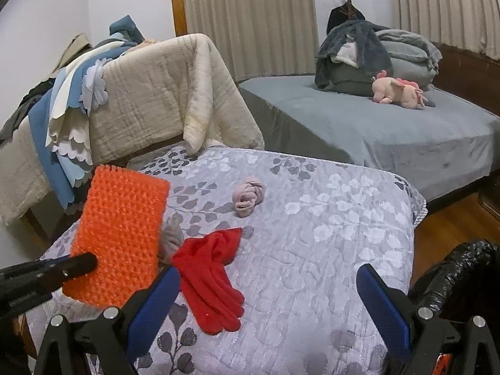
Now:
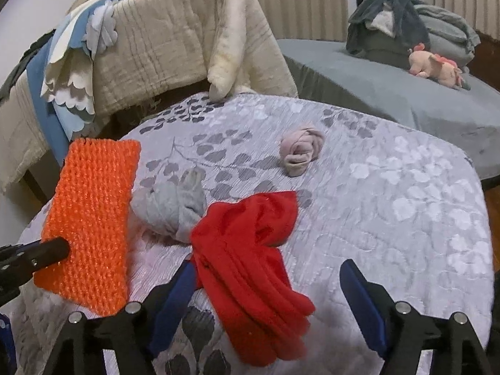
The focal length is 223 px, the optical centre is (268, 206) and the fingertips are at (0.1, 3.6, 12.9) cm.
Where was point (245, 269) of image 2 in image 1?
[203, 275]
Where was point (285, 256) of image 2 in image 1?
[231, 270]
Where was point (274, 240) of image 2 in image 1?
[224, 260]
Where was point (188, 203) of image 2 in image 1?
[170, 239]
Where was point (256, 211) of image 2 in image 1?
[213, 242]
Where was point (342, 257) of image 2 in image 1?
[269, 269]
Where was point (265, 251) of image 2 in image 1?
[216, 267]
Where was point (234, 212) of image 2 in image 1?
[200, 244]
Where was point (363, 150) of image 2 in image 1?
[299, 190]
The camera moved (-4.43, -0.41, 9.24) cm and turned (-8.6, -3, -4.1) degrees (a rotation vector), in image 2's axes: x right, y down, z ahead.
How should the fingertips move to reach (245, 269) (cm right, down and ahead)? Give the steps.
Same point in image 1: (203, 275)
Lens distortion: too large to triangulate
Depth by eye ≈ 12.3 cm
Right of the camera = (x − centre x) × depth / focal length = (245 − 268) × 12.3 / 223 = -1.3 cm
Down from the camera = (y − centre y) × depth / focal length = (269 − 206) × 12.3 / 223 = 3.5 cm
Offset = (right, down, depth) − fingertips = (-1.3, 3.5, 12.3) − (0.1, 3.6, 12.9) = (-1.4, -0.1, -0.6) cm
Would the fingertips close on that exact spot? yes
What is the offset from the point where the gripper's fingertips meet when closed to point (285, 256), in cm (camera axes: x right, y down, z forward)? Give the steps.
Same point in image 1: (231, 270)
Lens distortion: too large to triangulate
Depth by eye ≈ 16.0 cm
Right of the camera = (x − centre x) × depth / focal length = (285 − 268) × 16.0 / 223 = 1.2 cm
Down from the camera = (y − centre y) × depth / focal length = (256 − 206) × 16.0 / 223 = 3.6 cm
Offset = (right, down, depth) − fingertips = (1.2, 3.6, 16.0) − (0.1, 3.6, 12.9) = (1.1, 0.0, 3.1) cm
Would the fingertips close on that exact spot? no
